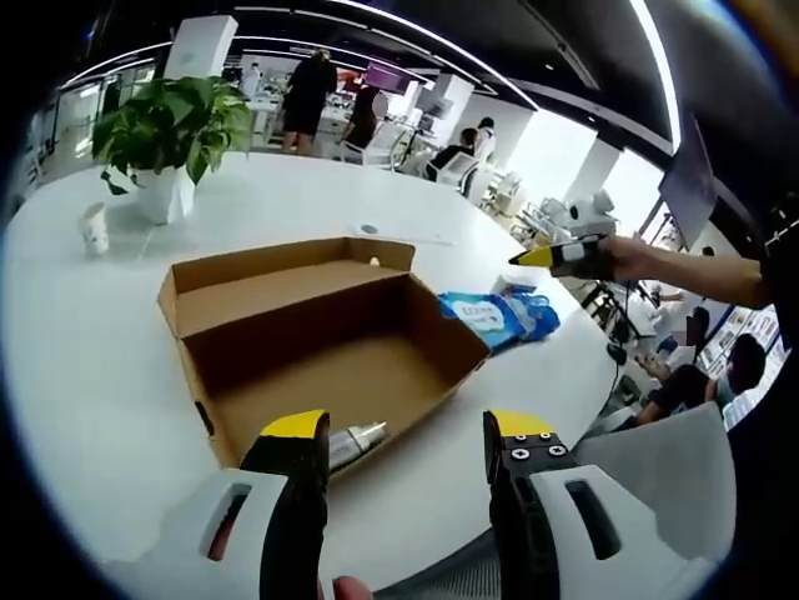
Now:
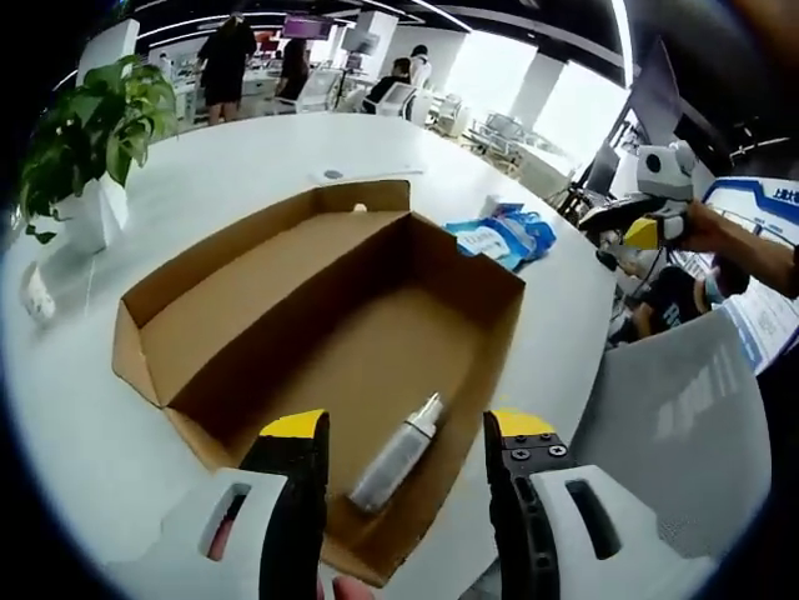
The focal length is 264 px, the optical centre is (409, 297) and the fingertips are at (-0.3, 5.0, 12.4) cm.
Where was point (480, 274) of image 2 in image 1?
[454, 336]
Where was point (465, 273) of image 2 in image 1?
[443, 333]
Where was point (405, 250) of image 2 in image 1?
[399, 305]
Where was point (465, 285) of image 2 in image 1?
[441, 344]
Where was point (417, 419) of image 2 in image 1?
[360, 435]
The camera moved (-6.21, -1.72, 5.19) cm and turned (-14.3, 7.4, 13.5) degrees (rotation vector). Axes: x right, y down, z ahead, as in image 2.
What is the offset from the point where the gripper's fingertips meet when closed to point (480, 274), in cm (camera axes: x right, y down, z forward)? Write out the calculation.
Match in image 1: (454, 336)
Lens distortion: small
Corrected for the turn = (454, 336) rotated by (14.3, -7.4, -13.5) degrees = (420, 263)
Disparity in x = 420 - 480 = -60 px
Pixels from centre = 420 - 409 = 11 px
Depth = (focal length * move right - pixels from centre * move ahead) / disparity = (264 * (-6.21) - 11 * 5.19) / (-60) = (-1639.44 - 57.09) / (-60) = -1696.53 / (-60) = 28.3 cm
Right of the camera ~ 7.8 cm
Down from the camera ~ -2.5 cm
From the fingertips = (right, down, depth) - fingertips = (7.8, -2.5, 28.3) - (-0.3, 5.0, 12.4) = (8.1, -7.5, 15.9) cm
Would closing now pinch that exact spot? no
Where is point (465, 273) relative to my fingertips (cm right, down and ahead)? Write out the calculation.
Match in image 1: (443, 333)
Lens distortion: small
Corrected for the turn = (443, 333) rotated by (14.3, -7.4, -13.5) degrees = (408, 262)
Disparity in x = 408 - 465 = -57 px
Pixels from centre = 408 - 409 = -1 px
Depth = (focal length * move right - pixels from centre * move ahead) / disparity = (264 * (-6.21) - (-1) * 5.19) / (-57) = (-1639.44 - (-5.19)) / (-57) = -1634.25 / (-57) = 28.7 cm
Right of the camera = (x - centre x) * depth / focal length = (465 - 409) * 28.7 / 264 = 6.1 cm
Down from the camera = (y - centre y) * depth / focal length = (273 - 297) * 28.7 / 264 = -2.6 cm
From the fingertips = (right, down, depth) - fingertips = (6.1, -2.6, 28.7) - (-0.3, 5.0, 12.4) = (6.4, -7.6, 16.3) cm
Would closing now pinch that exact spot? no
